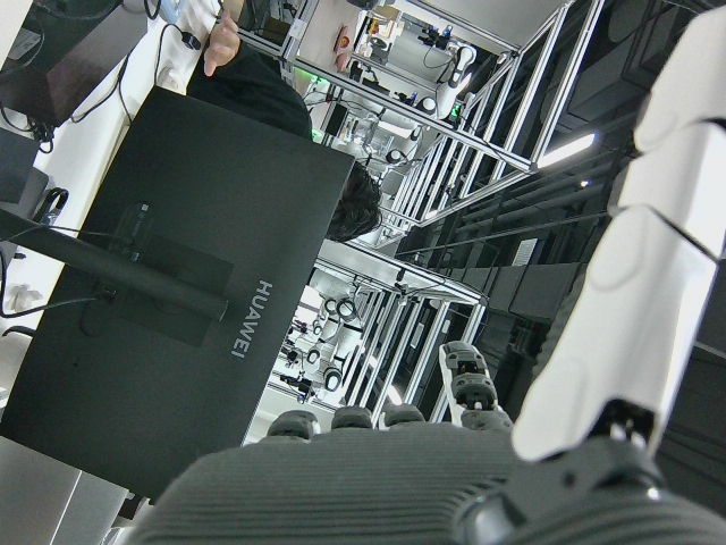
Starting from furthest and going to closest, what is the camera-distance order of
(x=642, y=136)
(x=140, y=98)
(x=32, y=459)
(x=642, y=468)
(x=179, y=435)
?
1. (x=140, y=98)
2. (x=32, y=459)
3. (x=179, y=435)
4. (x=642, y=136)
5. (x=642, y=468)

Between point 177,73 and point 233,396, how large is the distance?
0.710 metres

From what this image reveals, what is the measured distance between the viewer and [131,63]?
2.930 feet

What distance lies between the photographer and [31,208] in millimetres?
753

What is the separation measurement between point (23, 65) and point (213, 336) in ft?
1.240

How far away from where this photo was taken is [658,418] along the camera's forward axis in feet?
0.409

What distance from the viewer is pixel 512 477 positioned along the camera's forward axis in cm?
11.1

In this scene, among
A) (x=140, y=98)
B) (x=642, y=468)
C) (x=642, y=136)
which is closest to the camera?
(x=642, y=468)

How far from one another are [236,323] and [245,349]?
0.037m

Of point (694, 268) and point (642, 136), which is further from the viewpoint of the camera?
point (642, 136)

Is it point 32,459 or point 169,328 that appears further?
point 32,459

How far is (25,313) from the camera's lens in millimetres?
659

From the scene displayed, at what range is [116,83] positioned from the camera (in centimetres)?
86.8

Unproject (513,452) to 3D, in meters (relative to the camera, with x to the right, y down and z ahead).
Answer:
(0.042, 0.050, 0.150)

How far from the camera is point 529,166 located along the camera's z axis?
7.736 ft

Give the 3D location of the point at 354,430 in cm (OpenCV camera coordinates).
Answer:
(-0.3, 4.9, 16.6)

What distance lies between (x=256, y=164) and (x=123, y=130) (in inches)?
14.80

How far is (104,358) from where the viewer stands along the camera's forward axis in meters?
0.705

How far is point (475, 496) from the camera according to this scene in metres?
0.131

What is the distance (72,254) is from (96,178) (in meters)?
0.382

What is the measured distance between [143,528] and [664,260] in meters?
0.141

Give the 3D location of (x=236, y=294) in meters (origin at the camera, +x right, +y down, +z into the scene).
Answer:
(-0.174, 0.025, 0.715)

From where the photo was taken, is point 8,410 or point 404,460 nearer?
point 404,460
